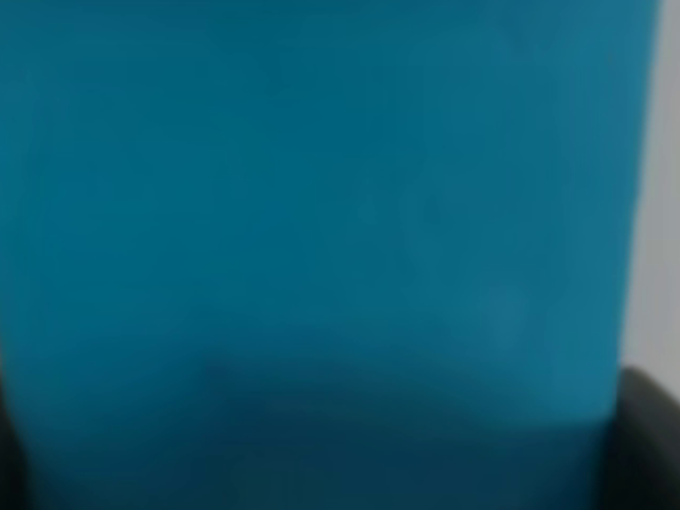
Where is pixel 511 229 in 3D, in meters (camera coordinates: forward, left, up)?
(0.096, -0.012, 0.002)

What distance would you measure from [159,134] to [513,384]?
34 millimetres

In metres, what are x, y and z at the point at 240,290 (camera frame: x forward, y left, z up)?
(0.097, 0.007, -0.003)

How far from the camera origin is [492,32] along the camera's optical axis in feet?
0.29

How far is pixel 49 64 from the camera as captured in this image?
8.8 cm

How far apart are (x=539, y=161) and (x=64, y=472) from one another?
0.146 ft

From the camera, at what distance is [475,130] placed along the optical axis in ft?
0.30

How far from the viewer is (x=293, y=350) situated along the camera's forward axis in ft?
0.33

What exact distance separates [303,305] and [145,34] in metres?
0.02

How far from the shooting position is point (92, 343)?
3.87 inches

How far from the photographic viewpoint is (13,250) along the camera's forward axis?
9.4 cm

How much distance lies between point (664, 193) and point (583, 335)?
37 mm

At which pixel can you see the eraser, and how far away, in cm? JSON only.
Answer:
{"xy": [295, 83], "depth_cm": 9.0}

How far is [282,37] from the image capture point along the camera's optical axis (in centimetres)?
8.8

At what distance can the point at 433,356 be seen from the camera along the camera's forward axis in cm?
10.1
